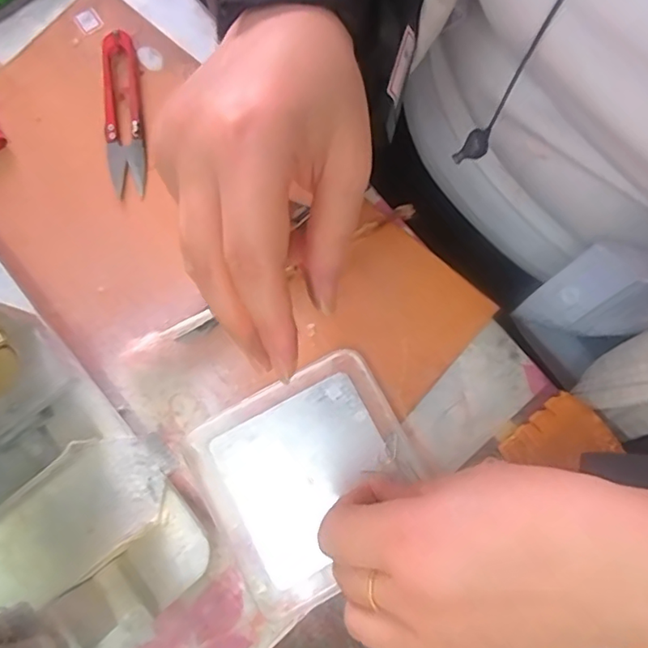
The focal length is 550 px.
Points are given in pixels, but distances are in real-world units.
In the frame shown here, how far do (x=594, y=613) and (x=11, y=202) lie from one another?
356mm

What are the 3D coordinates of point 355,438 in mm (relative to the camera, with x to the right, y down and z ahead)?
(17, 61, 295)

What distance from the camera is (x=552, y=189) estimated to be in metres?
0.316

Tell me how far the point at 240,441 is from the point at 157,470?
4.4 cm

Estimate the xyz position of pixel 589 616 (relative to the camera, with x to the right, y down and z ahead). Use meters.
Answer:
(0.098, 0.108, 0.204)

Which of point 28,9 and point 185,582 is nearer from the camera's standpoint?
point 185,582

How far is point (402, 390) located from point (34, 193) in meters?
0.244

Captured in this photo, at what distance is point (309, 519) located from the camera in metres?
0.288

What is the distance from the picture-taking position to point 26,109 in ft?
1.098

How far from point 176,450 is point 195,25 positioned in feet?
0.849

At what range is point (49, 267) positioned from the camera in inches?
12.44

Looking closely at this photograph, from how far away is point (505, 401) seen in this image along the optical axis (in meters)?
0.301

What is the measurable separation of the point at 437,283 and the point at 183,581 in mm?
205

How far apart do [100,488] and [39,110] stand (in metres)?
0.230

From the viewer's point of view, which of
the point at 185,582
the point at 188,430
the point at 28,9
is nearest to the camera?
the point at 185,582

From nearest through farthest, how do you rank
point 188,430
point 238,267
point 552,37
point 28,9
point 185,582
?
1. point 238,267
2. point 552,37
3. point 185,582
4. point 188,430
5. point 28,9

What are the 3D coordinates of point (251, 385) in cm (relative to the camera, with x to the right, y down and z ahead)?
(-4.0, 3.4, 30.4)

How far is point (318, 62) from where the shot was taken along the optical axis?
207mm

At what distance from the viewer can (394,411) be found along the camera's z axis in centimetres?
30.0

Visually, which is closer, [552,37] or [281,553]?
[552,37]

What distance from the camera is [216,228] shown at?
19.0 centimetres

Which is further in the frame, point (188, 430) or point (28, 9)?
point (28, 9)

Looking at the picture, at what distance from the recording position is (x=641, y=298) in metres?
0.302
